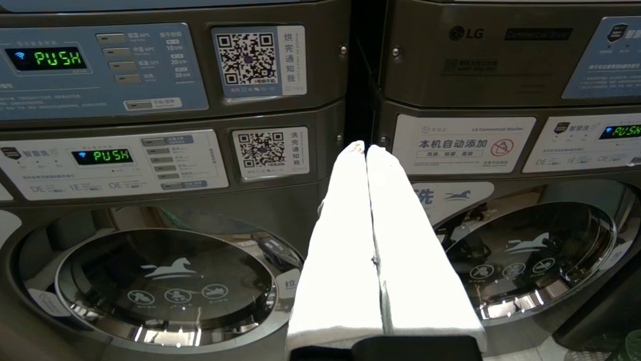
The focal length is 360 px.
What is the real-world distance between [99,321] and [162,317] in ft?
0.446

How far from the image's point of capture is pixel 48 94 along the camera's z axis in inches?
16.38

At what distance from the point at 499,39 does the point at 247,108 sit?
314 mm

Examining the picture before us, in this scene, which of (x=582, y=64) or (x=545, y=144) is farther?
(x=545, y=144)

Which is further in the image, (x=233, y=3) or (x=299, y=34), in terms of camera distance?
(x=299, y=34)

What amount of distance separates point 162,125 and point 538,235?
2.419ft

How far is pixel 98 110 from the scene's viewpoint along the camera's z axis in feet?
1.423

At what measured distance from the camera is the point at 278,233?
2.138ft

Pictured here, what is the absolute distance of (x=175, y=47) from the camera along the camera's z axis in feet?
1.283

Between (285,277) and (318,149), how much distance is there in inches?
13.50

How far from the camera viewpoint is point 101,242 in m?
0.655

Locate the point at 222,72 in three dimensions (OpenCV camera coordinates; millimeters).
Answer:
(-114, -126, 422)

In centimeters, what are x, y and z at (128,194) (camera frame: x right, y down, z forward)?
(-28.3, 2.1, 53.5)

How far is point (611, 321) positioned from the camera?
41.86 inches

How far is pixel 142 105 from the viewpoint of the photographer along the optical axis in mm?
435

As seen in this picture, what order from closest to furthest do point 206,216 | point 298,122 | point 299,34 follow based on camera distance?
1. point 299,34
2. point 298,122
3. point 206,216

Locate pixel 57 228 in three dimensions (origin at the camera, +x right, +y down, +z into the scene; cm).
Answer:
(-43.9, 8.1, 60.9)

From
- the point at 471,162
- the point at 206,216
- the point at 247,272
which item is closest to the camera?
the point at 471,162

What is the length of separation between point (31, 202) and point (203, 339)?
512 mm

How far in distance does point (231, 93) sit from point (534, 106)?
1.326ft

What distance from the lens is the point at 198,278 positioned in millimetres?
745

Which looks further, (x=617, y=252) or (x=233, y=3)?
(x=617, y=252)

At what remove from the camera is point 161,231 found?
0.636m
